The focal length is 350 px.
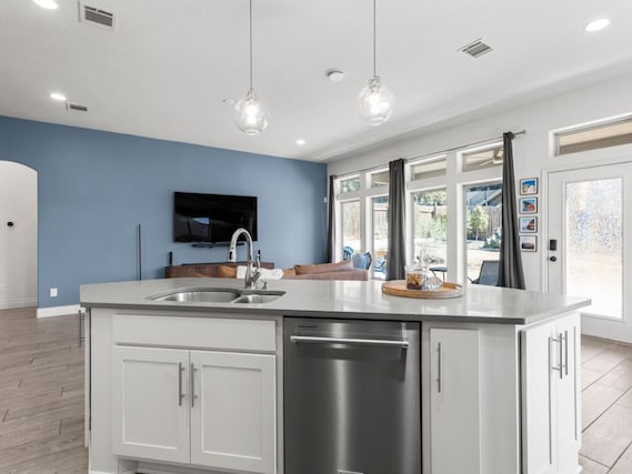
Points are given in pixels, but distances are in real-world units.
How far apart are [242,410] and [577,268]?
4.25 metres

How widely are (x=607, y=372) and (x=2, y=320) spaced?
23.5 ft

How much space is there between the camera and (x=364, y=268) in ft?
20.9

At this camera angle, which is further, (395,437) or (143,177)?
(143,177)

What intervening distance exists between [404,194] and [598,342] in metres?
3.33

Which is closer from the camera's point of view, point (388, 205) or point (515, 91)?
point (515, 91)

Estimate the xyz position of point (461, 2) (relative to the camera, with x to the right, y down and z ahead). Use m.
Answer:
(1.05, -1.70, 2.57)

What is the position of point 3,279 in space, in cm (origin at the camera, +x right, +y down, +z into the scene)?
(-509, 69, 564)

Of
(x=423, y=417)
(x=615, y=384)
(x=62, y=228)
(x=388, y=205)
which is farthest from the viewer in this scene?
(x=388, y=205)

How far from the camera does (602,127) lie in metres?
3.96

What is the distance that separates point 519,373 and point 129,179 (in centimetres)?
601

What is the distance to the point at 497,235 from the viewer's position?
502 centimetres

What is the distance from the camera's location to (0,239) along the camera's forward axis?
220 inches

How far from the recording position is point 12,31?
2809 millimetres

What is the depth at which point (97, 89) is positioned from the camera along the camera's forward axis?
12.9ft

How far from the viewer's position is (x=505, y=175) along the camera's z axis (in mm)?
4580

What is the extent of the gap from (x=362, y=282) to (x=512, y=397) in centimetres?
117

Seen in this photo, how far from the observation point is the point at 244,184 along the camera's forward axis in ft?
22.7

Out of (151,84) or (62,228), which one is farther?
(62,228)

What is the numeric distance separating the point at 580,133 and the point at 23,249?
27.1 ft

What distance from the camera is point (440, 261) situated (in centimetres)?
573

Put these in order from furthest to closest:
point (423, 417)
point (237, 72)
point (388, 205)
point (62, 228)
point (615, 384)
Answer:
point (388, 205) → point (62, 228) → point (237, 72) → point (615, 384) → point (423, 417)

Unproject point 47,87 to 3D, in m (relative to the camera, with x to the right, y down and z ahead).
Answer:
(-3.00, -1.67, 3.87)
